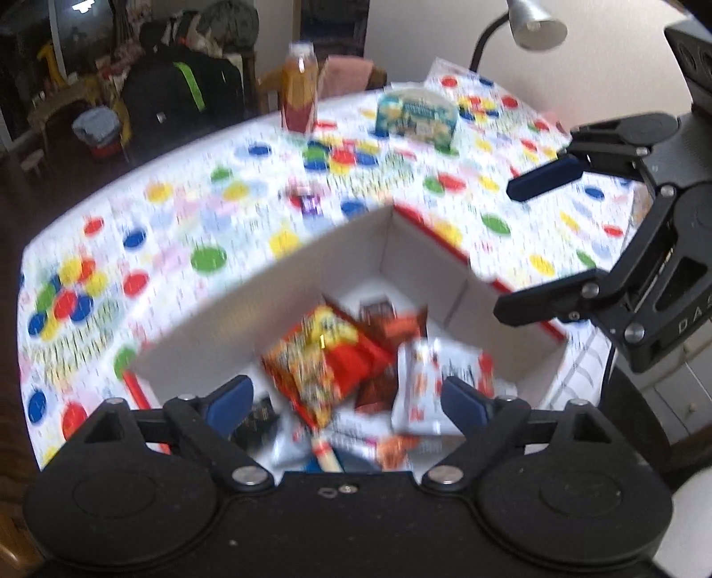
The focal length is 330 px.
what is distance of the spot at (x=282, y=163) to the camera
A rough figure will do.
52 centimetres.
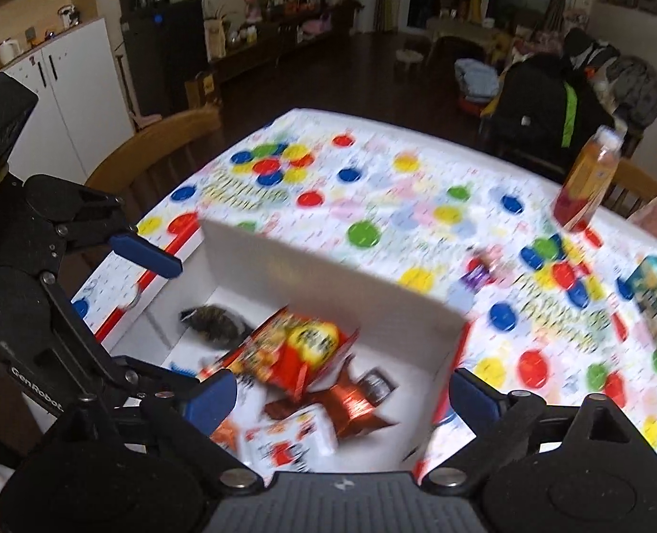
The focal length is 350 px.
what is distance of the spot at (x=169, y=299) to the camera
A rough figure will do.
33 centimetres.
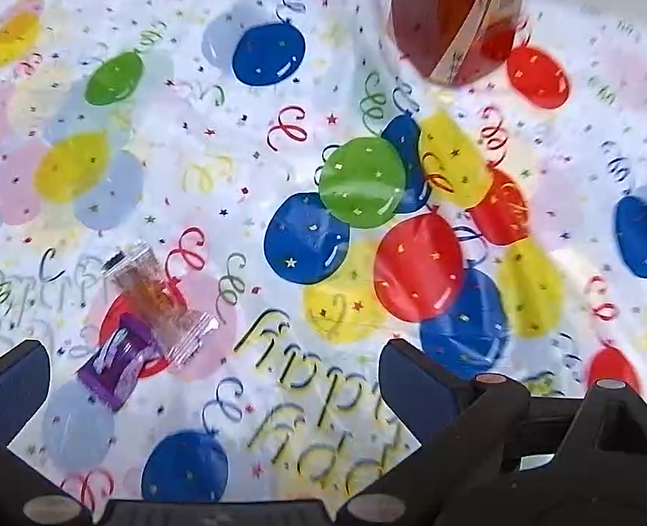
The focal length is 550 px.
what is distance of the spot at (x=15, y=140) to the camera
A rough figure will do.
30 centimetres.
